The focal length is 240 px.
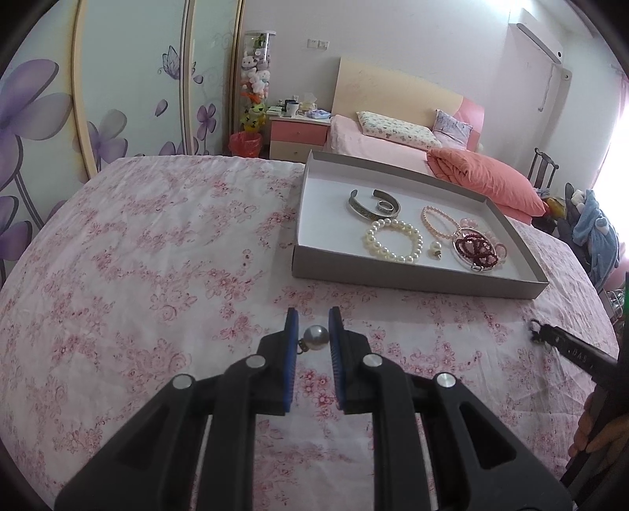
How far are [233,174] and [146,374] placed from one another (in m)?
0.27

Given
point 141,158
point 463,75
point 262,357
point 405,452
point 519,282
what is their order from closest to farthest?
point 405,452 → point 262,357 → point 519,282 → point 141,158 → point 463,75

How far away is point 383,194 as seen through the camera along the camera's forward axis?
309 mm

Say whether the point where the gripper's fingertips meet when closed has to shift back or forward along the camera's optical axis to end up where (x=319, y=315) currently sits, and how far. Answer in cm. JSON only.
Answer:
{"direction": "forward", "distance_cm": 4.8}

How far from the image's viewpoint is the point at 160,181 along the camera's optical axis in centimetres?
28.3

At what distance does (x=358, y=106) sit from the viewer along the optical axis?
174.8 cm

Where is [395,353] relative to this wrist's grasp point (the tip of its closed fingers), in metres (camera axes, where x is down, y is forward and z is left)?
(0.037, 0.031, -0.061)

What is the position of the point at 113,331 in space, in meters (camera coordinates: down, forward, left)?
(0.057, 0.131, 0.153)

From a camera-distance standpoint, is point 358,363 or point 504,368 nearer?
point 358,363

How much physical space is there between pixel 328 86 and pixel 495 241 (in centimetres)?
202.1

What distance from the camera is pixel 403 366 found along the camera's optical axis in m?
0.15

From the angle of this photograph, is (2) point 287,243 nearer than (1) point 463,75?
Yes

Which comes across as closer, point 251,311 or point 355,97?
point 251,311

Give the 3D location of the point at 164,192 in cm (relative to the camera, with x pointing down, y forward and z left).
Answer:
(-8.3, 26.3, 19.4)

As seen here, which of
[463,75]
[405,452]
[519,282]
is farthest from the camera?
[463,75]

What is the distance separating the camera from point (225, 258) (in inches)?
8.00

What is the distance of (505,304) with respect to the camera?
0.694ft

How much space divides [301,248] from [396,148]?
1.57m

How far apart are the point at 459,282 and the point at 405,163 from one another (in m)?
1.31

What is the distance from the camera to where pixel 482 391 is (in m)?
0.14

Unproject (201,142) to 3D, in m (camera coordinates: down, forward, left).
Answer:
(-0.782, 1.391, 0.766)

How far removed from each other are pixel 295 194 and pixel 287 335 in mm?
230

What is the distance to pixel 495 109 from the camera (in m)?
1.61

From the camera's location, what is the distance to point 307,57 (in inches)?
59.40

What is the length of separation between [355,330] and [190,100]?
4.998ft

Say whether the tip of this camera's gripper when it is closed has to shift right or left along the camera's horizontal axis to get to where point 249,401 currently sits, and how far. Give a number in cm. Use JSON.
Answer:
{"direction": "left", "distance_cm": 1.7}

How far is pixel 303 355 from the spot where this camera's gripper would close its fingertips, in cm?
3.9
